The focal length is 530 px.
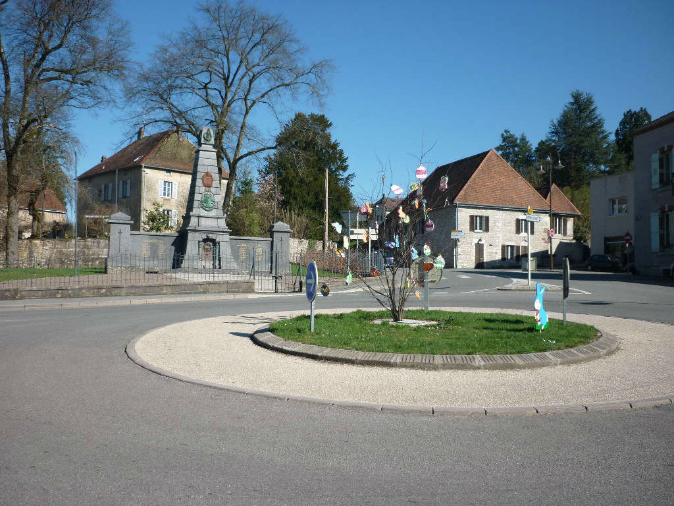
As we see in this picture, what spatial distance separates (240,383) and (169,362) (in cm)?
157

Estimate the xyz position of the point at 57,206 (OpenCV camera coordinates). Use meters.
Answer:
(-33.37, -5.54, 63.72)

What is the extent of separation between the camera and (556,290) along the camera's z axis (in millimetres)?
21391

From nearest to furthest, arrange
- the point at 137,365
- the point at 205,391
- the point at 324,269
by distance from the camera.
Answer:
the point at 205,391
the point at 137,365
the point at 324,269

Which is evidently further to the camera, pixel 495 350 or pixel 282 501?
pixel 495 350

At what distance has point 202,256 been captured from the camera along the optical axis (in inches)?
1104

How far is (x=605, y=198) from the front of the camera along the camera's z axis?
4747 cm

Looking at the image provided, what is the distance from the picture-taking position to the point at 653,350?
770cm

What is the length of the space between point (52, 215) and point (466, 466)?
226 feet

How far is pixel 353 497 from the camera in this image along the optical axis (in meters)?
3.26

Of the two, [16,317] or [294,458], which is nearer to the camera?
[294,458]

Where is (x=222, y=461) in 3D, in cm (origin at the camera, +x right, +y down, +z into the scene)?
(-82, 148, 380)

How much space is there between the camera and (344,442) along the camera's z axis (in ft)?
13.7

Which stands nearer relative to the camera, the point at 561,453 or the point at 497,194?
the point at 561,453

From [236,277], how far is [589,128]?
69.7 meters

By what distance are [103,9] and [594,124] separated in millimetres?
70358

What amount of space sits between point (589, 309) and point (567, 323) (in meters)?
4.98

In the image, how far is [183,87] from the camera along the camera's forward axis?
3375 centimetres

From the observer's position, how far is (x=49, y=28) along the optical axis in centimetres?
2794

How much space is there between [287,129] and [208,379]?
106 ft

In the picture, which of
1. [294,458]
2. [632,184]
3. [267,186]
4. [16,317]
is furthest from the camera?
[267,186]

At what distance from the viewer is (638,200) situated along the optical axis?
114ft

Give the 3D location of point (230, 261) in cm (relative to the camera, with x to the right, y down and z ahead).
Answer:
(-567, 47, 2847)
